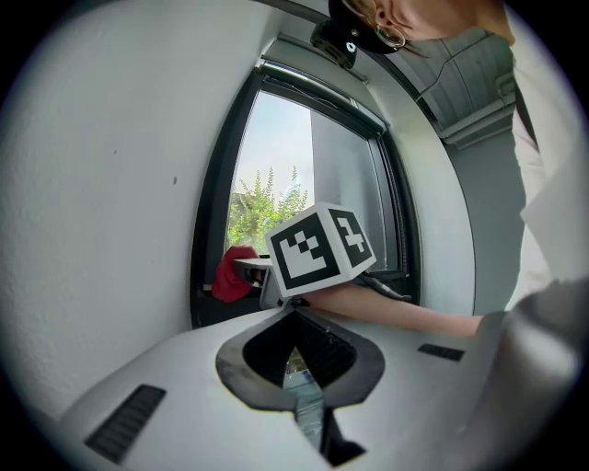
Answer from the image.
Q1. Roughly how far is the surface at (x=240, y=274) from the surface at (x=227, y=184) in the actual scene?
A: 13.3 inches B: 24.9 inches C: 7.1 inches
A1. C

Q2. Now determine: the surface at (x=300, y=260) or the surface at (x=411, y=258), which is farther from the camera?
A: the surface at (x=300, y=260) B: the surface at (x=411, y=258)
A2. B

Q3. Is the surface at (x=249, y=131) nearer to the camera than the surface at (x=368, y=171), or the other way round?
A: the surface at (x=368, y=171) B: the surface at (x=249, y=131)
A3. B

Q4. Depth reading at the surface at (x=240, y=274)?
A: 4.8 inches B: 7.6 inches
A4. B

